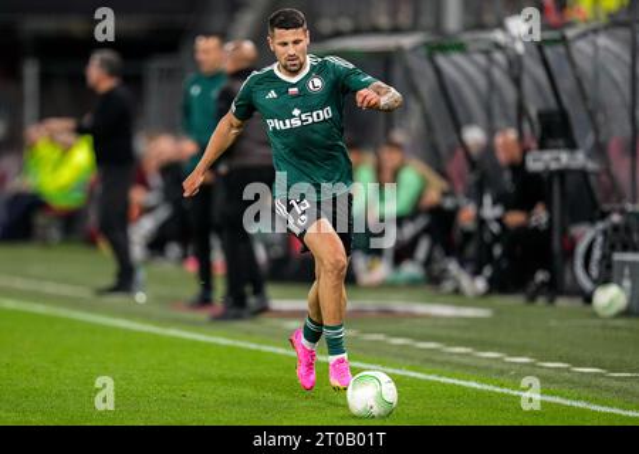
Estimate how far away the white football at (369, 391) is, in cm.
1025.8
